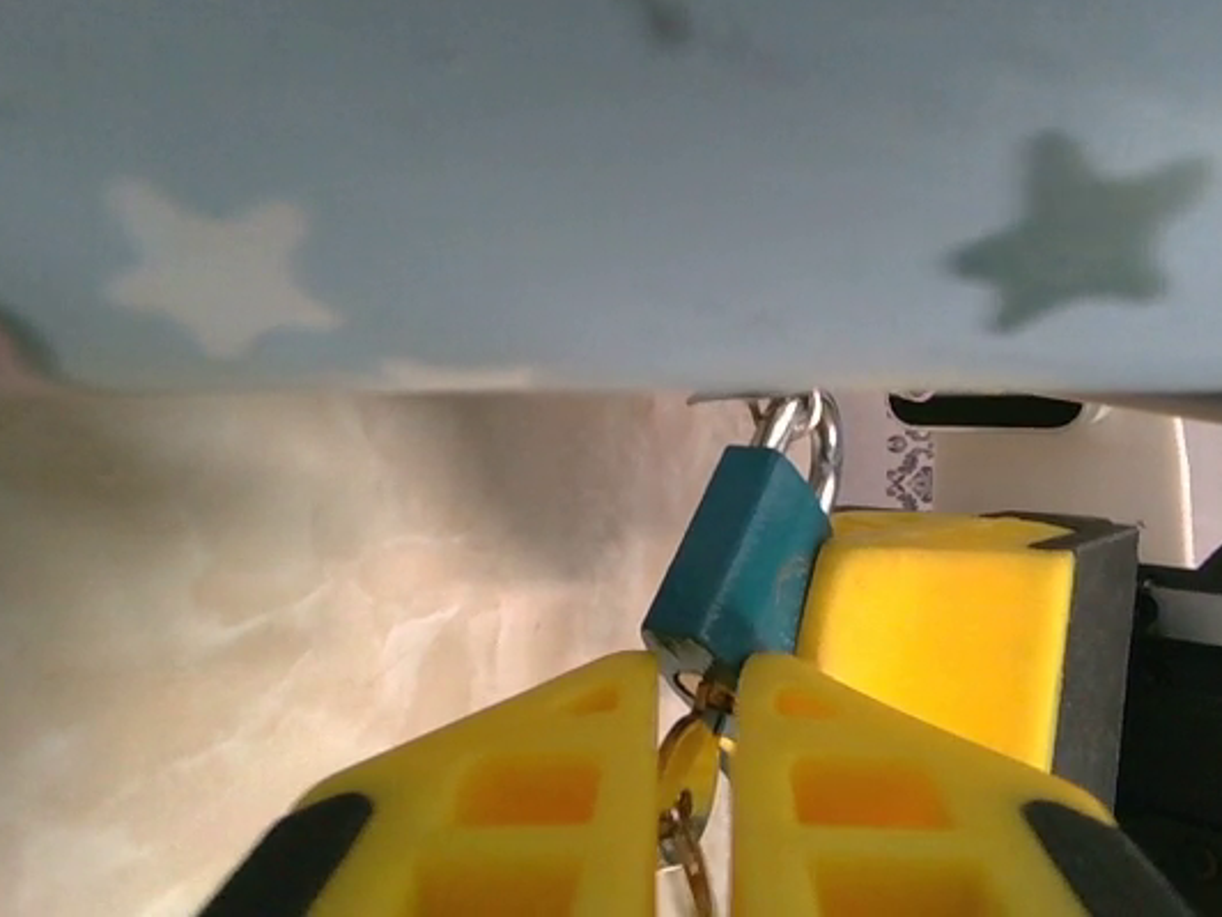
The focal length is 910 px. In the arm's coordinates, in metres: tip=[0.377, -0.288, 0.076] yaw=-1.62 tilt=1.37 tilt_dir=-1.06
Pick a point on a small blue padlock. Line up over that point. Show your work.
Small blue padlock: pixel (731, 596)
Where the gripper would land: (218, 664)
Offset right in the image ≈ -0.003 m
Offset up in the image ≈ 0.011 m
Image right, in the arm's axes = (cos(yaw), sin(yaw)) = (cos(-1.62), sin(-1.62)) = (-0.049, -0.999)
Image up, in the arm's axes = (-sin(yaw), cos(yaw)) = (0.999, -0.049)
Move = offset right * image right + offset up * image up = -0.003 * (-0.049, -0.999) + 0.011 * (0.999, -0.049) = (0.011, 0.002) m
New position = tip + move = (0.377, -0.288) + (0.011, 0.002) = (0.388, -0.286) m
Distance to move = sqrt(0.011^2 + 0.002^2) = 0.011 m
Lined up before moving (within 0.02 m)? 0.011 < 0.02, so yes
